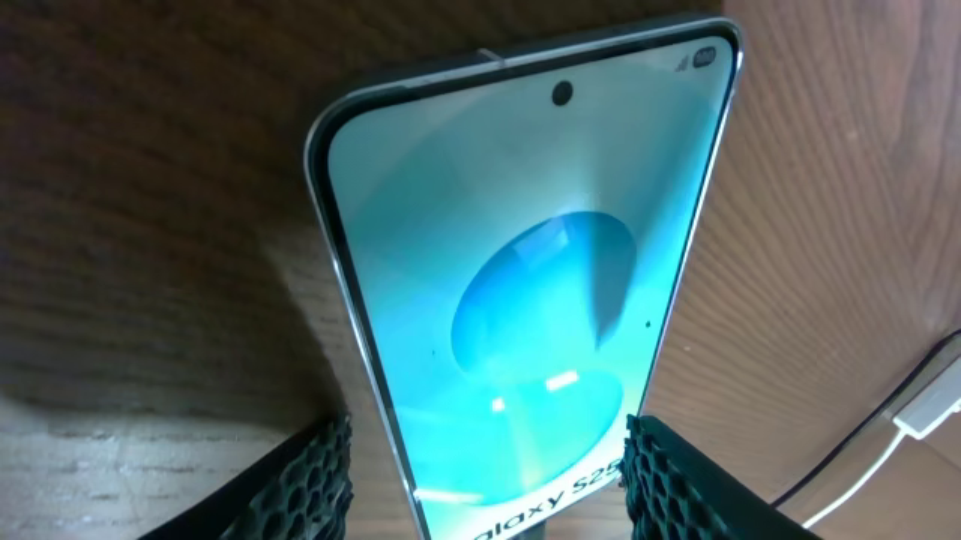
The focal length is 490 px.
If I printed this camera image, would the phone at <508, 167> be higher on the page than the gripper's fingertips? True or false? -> true
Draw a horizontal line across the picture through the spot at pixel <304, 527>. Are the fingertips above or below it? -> above
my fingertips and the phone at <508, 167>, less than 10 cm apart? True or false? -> true
